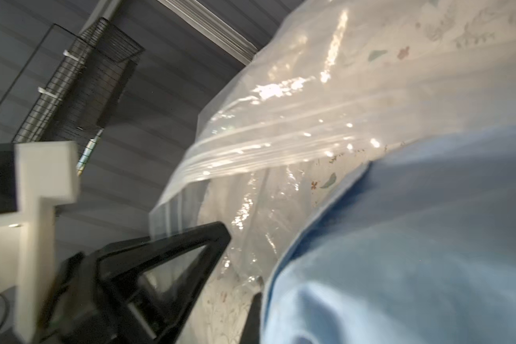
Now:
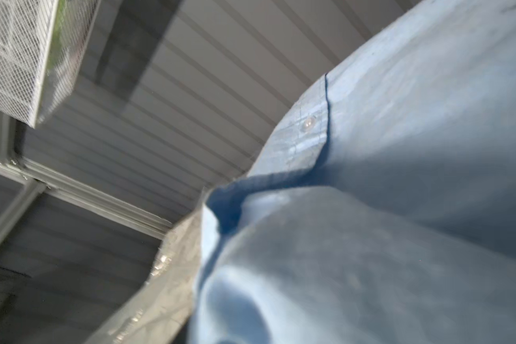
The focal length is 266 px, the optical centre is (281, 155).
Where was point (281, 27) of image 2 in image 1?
out of view
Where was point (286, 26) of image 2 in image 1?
out of view
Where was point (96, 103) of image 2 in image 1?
out of view
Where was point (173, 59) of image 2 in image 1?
out of view
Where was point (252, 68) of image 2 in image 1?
out of view
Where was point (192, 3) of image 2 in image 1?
out of view
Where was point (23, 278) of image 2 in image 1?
[136, 54]
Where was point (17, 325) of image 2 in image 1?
[132, 107]
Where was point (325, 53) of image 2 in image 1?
out of view
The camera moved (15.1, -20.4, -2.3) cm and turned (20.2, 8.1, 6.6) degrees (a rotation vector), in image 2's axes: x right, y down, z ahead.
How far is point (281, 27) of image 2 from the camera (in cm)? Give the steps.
In image 1: out of view, so can't triangulate
Depth by eye ≈ 38.3 cm
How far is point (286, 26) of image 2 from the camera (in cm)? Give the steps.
In image 1: out of view, so can't triangulate
Depth by eye ≈ 38.2 cm
